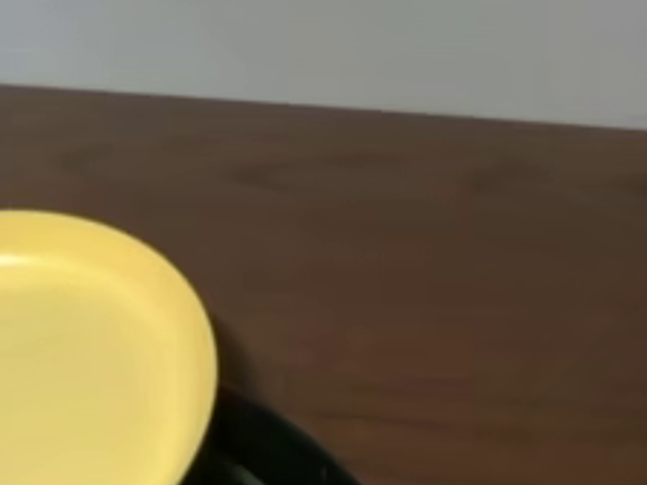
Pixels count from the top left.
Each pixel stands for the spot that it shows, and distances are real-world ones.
how far pixel (327, 241) from pixel (492, 47)
19.4 cm
Looking at this photo, would you say pixel (437, 128) is nearer to the camera than pixel (249, 235)? True or false?
false
What margin of depth does pixel (336, 177) have over pixel (232, 278)?
9.4 cm
